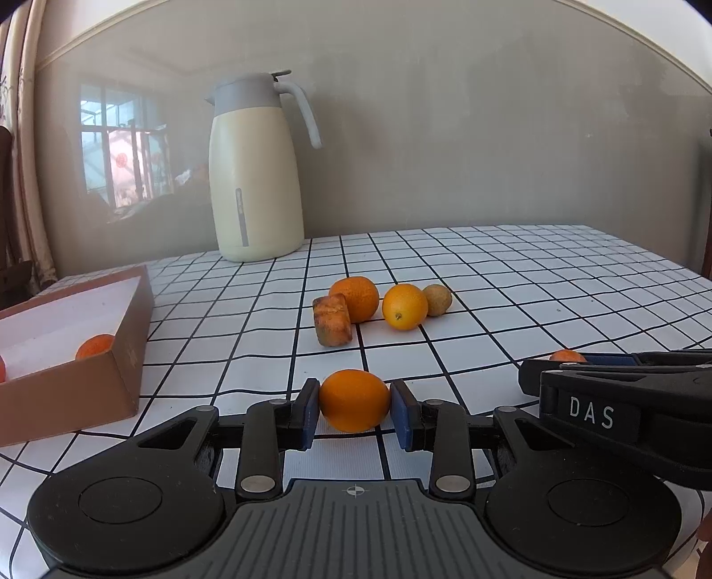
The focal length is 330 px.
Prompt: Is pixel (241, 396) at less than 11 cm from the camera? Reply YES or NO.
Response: NO

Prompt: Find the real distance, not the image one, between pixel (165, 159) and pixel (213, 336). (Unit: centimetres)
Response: 44.6 cm

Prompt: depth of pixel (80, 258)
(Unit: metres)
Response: 0.543 m

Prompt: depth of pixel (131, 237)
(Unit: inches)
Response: 21.4 in

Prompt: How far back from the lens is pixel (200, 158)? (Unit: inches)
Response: 19.9 in

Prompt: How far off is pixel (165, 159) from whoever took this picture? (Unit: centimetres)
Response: 49.6 cm

